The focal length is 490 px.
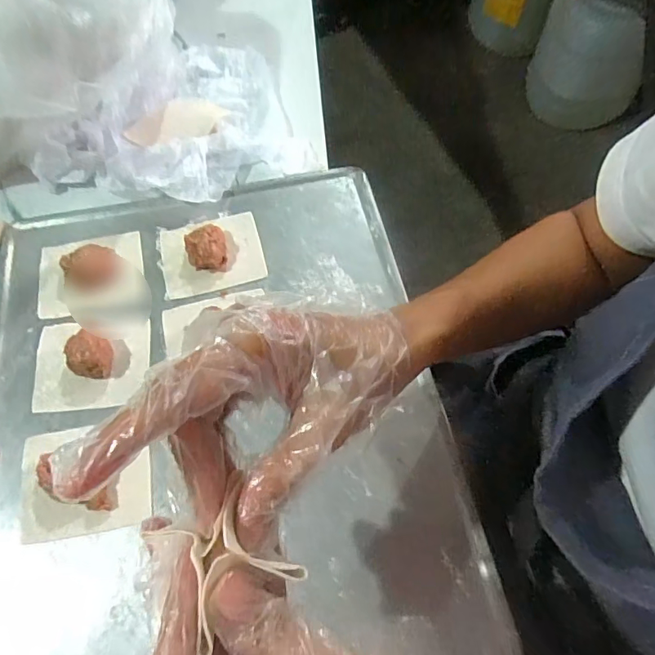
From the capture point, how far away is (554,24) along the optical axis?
1.327 meters

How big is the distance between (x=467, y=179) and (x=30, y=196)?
4.252ft

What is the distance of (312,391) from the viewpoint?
0.617 feet

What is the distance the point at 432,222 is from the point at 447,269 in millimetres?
153

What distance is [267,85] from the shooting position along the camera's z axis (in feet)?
1.716

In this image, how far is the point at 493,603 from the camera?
0.301m

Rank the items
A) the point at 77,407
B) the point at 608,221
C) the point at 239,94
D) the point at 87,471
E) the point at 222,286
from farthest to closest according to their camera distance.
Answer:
the point at 239,94 → the point at 222,286 → the point at 77,407 → the point at 608,221 → the point at 87,471

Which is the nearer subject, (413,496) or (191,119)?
(413,496)

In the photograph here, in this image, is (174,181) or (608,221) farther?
(174,181)

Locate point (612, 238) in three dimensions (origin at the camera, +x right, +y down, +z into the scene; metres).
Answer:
(0.183, -0.057, 0.312)

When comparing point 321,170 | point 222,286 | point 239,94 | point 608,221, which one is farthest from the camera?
point 239,94

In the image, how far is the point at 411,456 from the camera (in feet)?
1.117

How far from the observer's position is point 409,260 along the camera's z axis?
4.868 ft

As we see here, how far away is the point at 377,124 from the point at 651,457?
151.4cm

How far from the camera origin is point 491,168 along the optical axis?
1.478 meters

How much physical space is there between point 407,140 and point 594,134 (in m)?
0.544

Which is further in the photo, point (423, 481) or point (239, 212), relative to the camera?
point (239, 212)

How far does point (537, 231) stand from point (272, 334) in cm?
23.6

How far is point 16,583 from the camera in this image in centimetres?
30.8

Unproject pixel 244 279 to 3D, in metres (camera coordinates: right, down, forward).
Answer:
(-0.070, -0.040, 0.411)

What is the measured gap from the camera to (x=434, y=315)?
0.241 m

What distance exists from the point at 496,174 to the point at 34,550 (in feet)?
4.881

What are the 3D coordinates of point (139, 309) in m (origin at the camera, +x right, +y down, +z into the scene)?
(-0.153, -0.014, 0.396)
